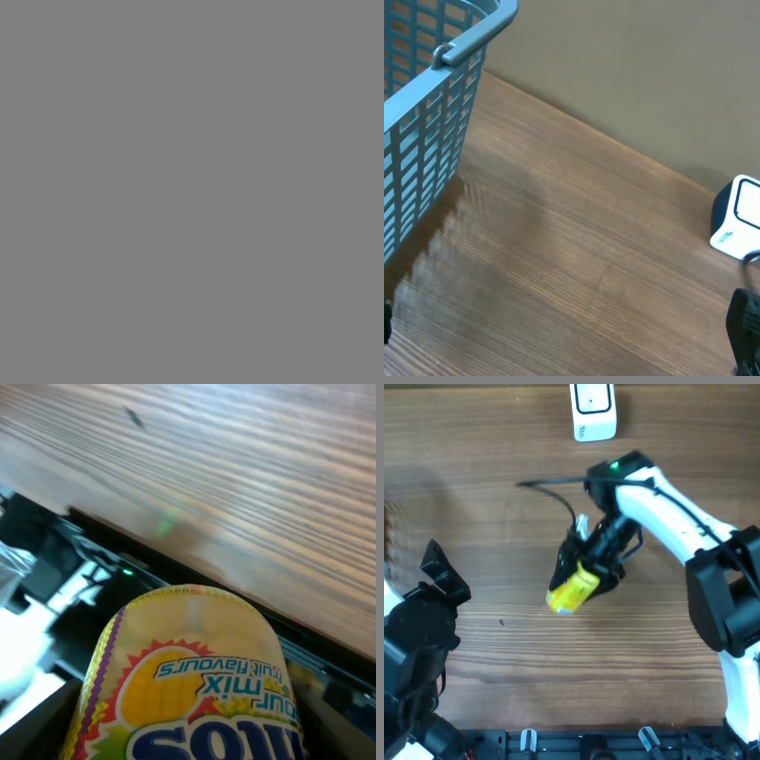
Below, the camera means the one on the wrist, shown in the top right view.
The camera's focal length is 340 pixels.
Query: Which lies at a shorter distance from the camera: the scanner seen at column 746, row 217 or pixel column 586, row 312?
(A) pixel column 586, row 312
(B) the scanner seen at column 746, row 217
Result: A
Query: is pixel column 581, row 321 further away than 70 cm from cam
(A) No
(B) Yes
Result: A
